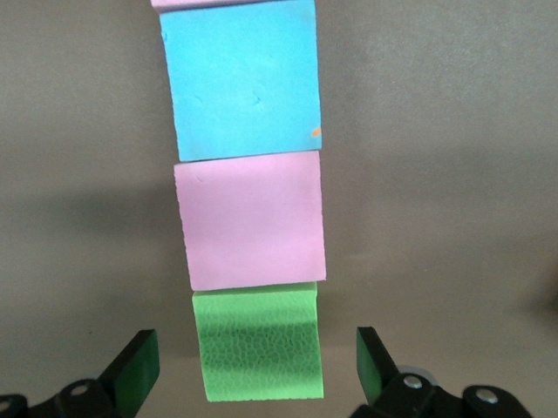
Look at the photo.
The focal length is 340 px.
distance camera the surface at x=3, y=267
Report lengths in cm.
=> Around 21.8 centimetres.
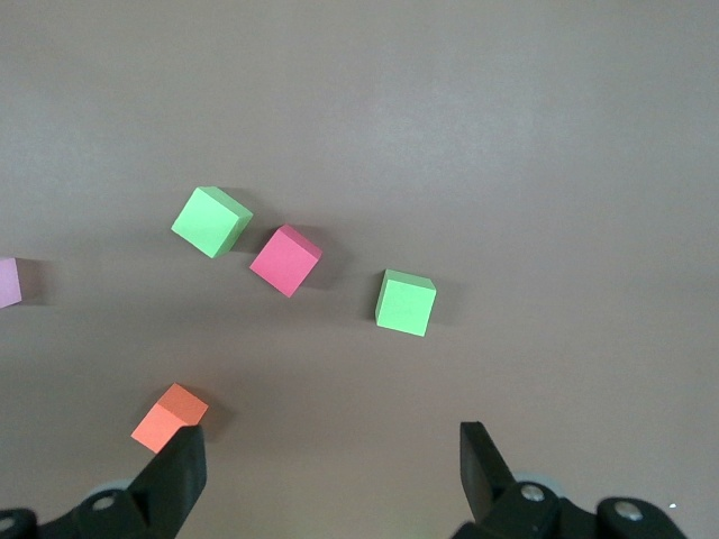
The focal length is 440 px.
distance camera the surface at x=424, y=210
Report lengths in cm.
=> Around 55.4 centimetres.
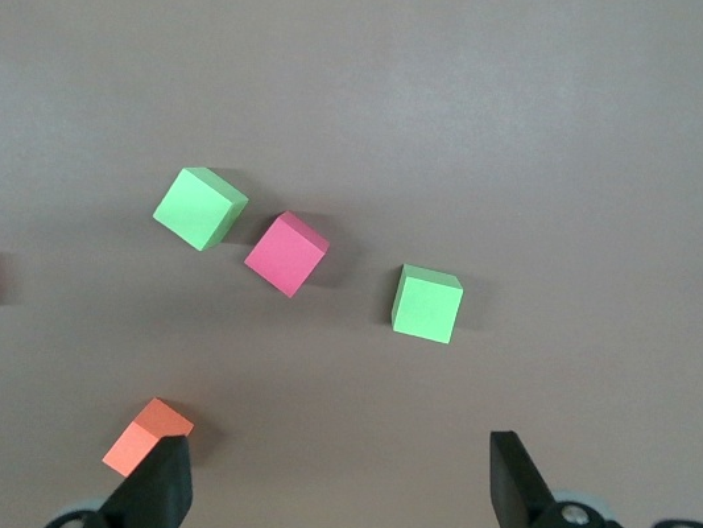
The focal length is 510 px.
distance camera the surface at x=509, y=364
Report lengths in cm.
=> Around 59.0 centimetres.
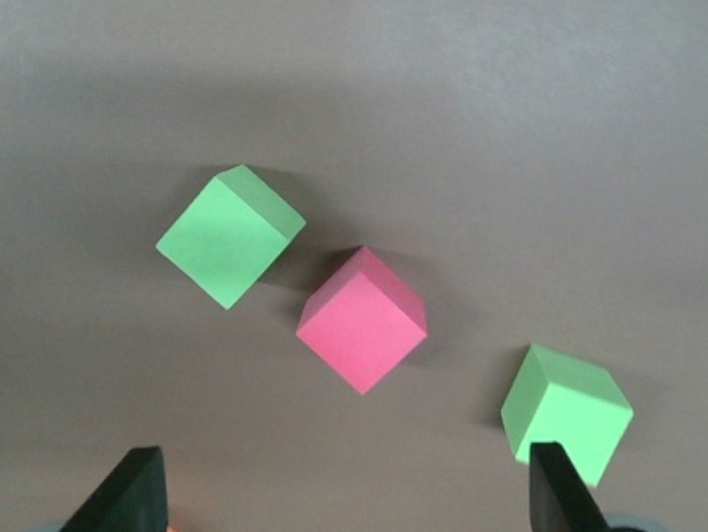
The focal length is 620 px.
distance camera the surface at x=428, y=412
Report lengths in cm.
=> Around 47.1 centimetres.
